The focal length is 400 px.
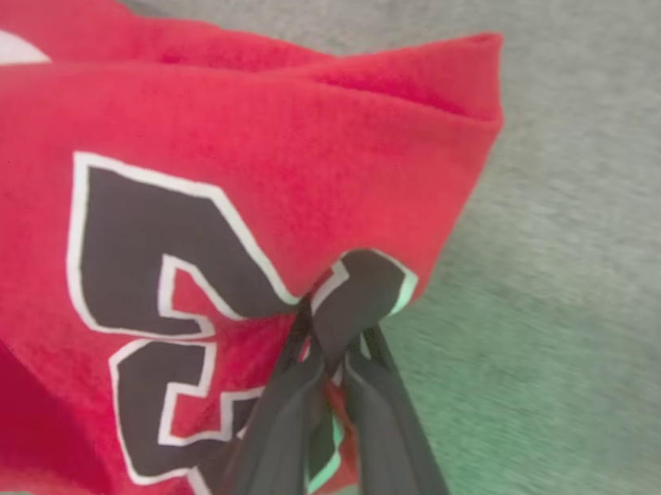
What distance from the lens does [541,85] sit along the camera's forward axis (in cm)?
12.3

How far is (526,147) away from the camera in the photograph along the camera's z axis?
0.121 metres

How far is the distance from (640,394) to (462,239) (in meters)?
0.067

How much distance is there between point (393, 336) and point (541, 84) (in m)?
0.092

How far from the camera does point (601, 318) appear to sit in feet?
0.378

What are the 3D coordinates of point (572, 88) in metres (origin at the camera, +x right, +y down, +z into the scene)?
(0.076, -0.050, 0.123)

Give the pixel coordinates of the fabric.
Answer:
(389, 166)

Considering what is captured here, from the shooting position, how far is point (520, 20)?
0.127m

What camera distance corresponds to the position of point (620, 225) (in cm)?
11.7

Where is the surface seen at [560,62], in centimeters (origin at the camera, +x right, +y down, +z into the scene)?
(7.3, -5.9, 12.4)

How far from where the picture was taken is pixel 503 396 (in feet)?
0.380

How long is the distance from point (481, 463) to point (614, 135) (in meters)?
0.107

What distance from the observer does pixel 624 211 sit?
0.117 m

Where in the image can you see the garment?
(53,217)

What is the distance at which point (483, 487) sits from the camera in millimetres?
115

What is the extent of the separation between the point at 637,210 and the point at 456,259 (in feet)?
0.184
